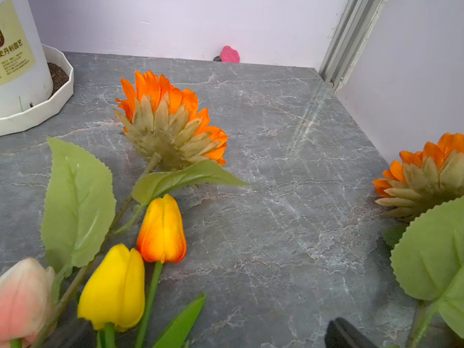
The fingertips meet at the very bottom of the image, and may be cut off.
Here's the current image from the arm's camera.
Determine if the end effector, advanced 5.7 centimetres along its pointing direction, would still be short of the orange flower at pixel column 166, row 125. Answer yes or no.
Yes.
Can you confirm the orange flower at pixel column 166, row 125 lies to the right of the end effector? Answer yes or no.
No.
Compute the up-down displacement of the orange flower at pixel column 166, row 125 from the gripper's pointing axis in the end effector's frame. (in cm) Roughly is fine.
Up by 5 centimetres.
